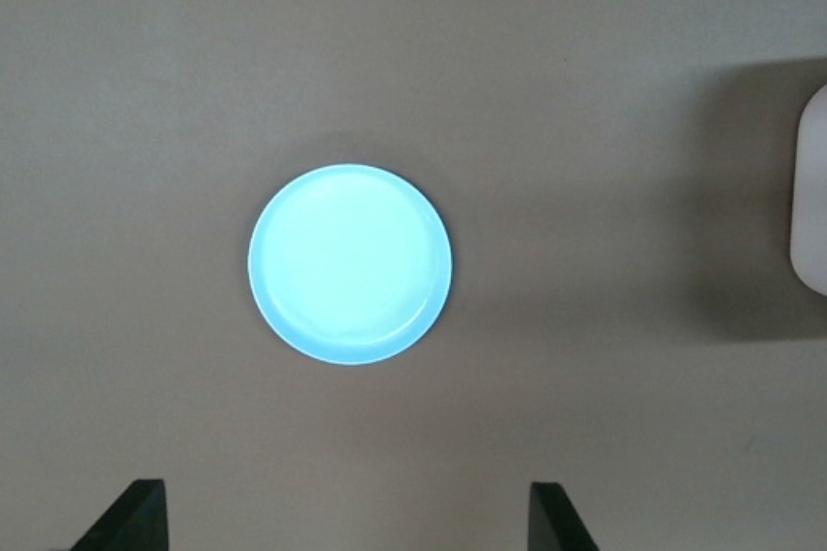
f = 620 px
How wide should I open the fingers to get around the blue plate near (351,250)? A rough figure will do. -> 19 cm
